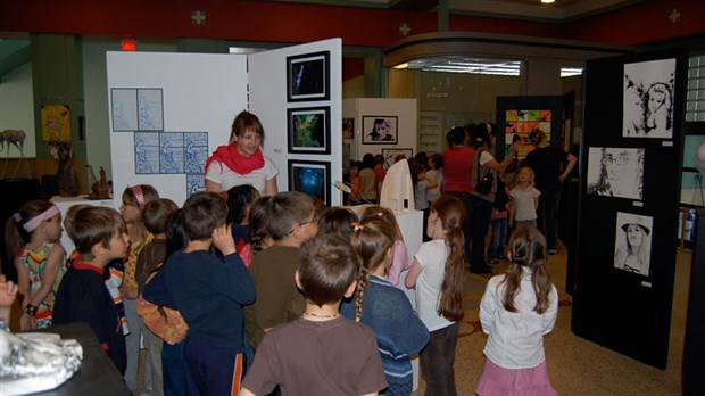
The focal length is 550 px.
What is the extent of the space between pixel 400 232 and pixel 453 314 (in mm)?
632

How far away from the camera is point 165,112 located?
458cm

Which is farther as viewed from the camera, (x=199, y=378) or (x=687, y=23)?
(x=687, y=23)

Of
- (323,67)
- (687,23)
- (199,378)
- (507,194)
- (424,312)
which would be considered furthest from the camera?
(687,23)

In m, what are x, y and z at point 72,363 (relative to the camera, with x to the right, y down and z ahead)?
(-0.56, 0.33, 1.11)

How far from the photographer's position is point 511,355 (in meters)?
2.59

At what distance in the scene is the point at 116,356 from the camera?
2439mm

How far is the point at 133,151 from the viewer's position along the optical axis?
15.1 feet

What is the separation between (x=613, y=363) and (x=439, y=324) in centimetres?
183

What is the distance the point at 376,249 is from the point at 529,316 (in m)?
0.95

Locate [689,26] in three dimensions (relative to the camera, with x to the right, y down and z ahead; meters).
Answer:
(4.79, -2.43, 7.82)

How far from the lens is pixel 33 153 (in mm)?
11570

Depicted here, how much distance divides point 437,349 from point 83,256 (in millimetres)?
1743

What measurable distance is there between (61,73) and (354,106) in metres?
4.10

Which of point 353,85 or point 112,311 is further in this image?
point 353,85

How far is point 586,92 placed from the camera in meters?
4.18

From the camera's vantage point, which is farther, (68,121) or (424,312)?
(68,121)

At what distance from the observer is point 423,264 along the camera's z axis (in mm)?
2756

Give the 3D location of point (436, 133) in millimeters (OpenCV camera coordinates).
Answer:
(1352, -1039, 8906)

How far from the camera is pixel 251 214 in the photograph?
8.20ft

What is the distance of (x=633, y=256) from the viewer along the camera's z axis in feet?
12.5

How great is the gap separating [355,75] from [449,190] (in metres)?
5.02

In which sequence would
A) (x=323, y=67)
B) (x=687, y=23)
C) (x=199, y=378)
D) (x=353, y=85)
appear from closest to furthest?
(x=199, y=378) < (x=323, y=67) < (x=687, y=23) < (x=353, y=85)
